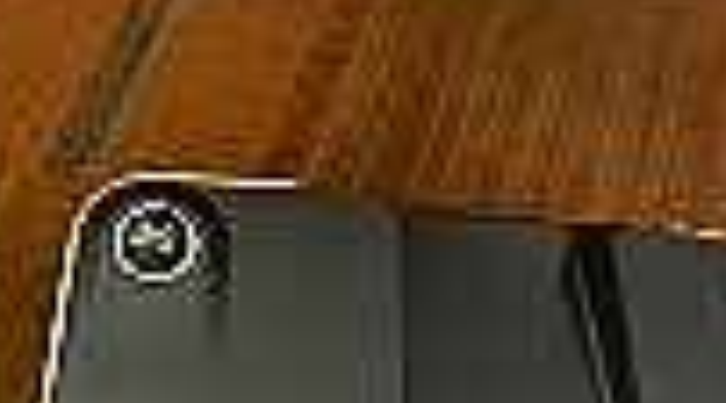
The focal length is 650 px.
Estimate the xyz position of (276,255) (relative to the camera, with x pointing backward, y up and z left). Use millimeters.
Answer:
(-459, -38, 60)

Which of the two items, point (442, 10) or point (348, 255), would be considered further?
point (442, 10)

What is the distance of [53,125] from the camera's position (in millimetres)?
736

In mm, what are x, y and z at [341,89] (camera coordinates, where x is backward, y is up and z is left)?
(-838, 141, 27)

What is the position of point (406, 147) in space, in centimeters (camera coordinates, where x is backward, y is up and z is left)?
(-84.0, 6.8, -5.5)

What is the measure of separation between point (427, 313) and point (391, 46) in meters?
0.49

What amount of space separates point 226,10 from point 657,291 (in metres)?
0.60

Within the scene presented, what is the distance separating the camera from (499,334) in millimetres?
490

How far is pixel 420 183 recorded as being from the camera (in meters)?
0.83

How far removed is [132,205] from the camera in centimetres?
44.5

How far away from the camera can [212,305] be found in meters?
0.44

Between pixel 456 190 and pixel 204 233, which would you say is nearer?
pixel 204 233

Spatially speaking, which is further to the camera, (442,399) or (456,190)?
(456,190)

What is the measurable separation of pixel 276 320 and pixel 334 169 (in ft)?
1.25

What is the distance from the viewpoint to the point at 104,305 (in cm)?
42.2

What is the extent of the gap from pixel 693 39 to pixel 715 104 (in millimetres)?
105

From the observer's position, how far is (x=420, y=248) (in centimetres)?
50.3

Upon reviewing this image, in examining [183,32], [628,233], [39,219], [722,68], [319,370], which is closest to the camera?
[319,370]

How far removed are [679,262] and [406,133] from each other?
1.291ft

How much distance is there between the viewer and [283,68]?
0.83m

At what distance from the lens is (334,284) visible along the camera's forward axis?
0.46 m

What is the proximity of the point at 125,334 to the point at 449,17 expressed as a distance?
65.9cm

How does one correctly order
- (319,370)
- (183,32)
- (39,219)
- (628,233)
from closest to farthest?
(319,370) < (628,233) < (39,219) < (183,32)
